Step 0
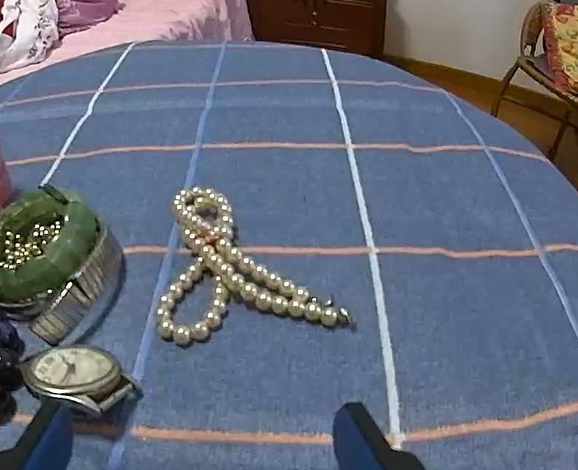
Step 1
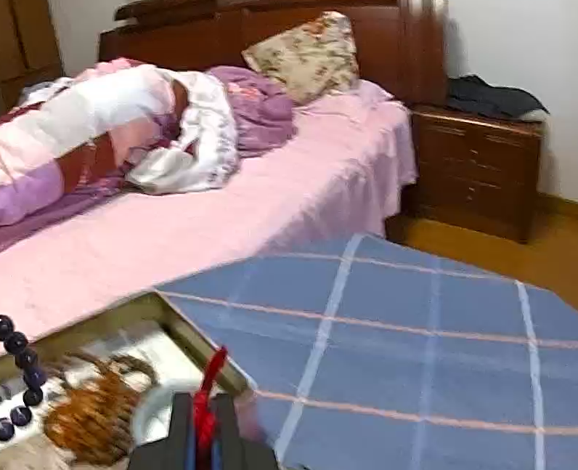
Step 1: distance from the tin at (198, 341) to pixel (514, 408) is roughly 24.5 centimetres
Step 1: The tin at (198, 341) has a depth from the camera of 31.8 centimetres.
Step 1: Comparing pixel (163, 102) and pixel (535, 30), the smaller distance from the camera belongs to pixel (163, 102).
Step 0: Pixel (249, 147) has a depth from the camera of 26.5 centimetres.
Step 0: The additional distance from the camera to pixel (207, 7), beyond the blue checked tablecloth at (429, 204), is 103.7 centimetres.
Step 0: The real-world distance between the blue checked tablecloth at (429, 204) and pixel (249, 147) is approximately 11.0 centimetres.
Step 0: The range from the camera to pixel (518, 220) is 22.1 centimetres.
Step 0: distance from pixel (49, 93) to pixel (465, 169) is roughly 32.5 centimetres
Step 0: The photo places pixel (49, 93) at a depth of 32.8 centimetres.
